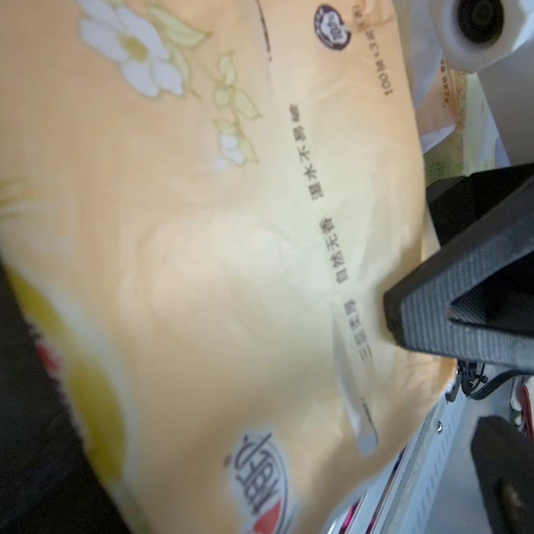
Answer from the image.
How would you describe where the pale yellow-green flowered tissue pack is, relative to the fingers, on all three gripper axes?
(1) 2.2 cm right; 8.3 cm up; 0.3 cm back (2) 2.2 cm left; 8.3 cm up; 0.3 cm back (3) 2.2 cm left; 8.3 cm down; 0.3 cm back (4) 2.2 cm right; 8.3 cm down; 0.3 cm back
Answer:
2
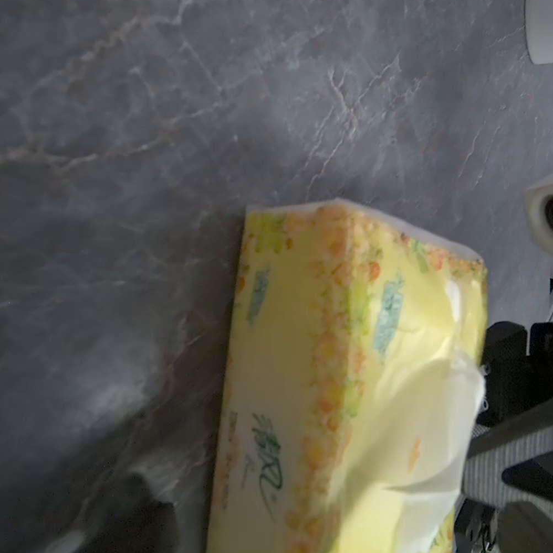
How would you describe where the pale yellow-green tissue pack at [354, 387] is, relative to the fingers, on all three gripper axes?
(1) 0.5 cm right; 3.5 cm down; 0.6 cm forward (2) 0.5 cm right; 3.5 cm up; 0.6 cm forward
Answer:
2
